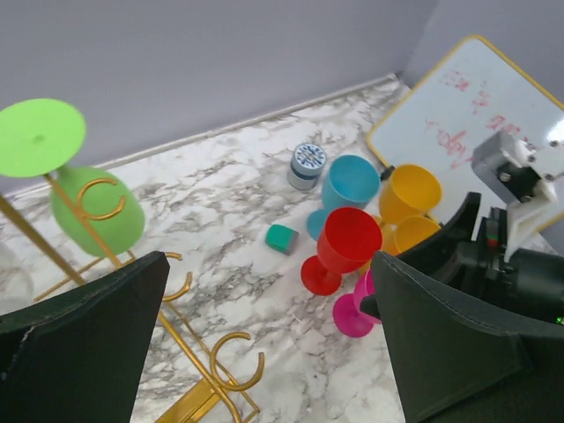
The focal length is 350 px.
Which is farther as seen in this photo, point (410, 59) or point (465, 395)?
point (410, 59)

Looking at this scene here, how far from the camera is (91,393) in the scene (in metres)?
0.090

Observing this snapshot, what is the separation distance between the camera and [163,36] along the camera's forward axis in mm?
511

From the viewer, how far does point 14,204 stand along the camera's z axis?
585 millimetres

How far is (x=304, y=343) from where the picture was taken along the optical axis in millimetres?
556

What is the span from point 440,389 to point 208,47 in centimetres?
60.1

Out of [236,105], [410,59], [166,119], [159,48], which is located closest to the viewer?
[159,48]

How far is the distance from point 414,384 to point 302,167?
553mm

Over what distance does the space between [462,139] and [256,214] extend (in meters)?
0.414

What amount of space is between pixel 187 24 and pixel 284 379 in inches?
21.96

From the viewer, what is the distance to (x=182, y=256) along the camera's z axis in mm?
590

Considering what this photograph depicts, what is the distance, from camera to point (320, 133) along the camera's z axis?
0.776 metres

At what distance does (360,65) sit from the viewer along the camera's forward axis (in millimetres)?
826

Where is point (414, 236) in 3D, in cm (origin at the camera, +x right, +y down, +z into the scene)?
(20.1, 3.2, 53.4)

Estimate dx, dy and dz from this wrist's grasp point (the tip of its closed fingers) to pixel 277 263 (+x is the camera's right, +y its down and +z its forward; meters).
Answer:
(-0.007, 0.065, 0.464)

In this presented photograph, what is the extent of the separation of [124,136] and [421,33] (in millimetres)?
732

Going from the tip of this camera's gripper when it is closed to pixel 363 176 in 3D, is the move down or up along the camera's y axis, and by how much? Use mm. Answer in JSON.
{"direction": "up", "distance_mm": 81}

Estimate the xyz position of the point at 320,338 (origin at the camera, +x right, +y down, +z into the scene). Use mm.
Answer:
(58, 201, 563)

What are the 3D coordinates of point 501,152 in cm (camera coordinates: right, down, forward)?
(13.5, -3.9, 21.3)

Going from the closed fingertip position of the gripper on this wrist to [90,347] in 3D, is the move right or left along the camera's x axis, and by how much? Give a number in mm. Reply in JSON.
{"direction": "left", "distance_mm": 44}

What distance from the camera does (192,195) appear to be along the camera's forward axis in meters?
0.650

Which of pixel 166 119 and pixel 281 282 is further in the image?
pixel 166 119

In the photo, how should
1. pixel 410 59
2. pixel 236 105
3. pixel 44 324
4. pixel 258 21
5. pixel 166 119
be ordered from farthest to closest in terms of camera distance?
pixel 410 59 > pixel 236 105 > pixel 166 119 > pixel 258 21 > pixel 44 324

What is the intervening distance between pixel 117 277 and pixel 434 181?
530 mm

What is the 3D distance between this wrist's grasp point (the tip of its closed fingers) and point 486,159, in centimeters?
16.4

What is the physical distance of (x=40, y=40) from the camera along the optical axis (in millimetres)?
433

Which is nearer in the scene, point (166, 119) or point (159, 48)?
point (159, 48)
